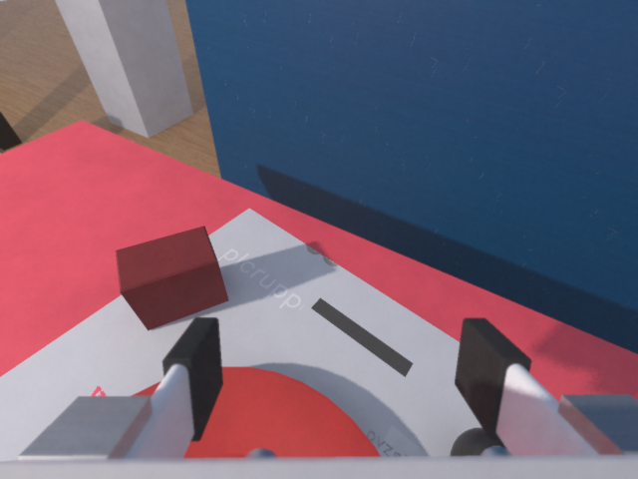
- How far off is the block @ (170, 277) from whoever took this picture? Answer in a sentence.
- The block @ (170, 277) sits about 8.4 inches away.
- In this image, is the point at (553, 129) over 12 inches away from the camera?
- yes
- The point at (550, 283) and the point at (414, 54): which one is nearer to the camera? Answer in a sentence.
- The point at (414, 54) is closest.
